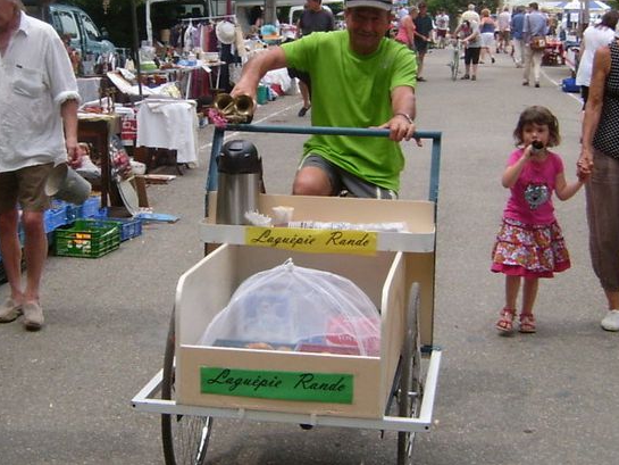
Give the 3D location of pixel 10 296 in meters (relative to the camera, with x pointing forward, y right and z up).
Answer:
(6.91, -1.80, -0.39)

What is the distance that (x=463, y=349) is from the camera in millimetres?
6414

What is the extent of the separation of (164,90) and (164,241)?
4.63 m

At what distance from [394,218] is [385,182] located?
44 centimetres

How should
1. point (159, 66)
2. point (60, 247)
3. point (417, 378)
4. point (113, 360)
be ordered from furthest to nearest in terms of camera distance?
point (159, 66), point (60, 247), point (113, 360), point (417, 378)

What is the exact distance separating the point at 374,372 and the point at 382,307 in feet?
0.68

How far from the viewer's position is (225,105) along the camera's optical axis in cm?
457

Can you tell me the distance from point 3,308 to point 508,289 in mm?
2945

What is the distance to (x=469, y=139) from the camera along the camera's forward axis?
16.4 metres

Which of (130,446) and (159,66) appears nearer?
(130,446)

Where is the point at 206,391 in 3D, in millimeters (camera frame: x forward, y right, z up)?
(3834, -342, -524)

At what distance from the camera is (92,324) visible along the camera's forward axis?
676 centimetres

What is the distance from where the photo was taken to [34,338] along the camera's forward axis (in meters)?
6.48

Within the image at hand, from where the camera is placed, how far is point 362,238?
4296 mm

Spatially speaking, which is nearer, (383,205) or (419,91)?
(383,205)

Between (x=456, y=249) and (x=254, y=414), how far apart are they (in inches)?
215

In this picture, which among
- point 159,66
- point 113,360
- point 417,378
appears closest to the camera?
point 417,378

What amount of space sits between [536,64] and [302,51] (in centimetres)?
2307

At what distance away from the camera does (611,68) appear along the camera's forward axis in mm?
6606

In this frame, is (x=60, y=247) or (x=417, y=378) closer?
(x=417, y=378)

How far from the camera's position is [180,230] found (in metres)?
9.71

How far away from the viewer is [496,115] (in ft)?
66.1

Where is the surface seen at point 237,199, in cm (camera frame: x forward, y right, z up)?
(457, -28, 13)
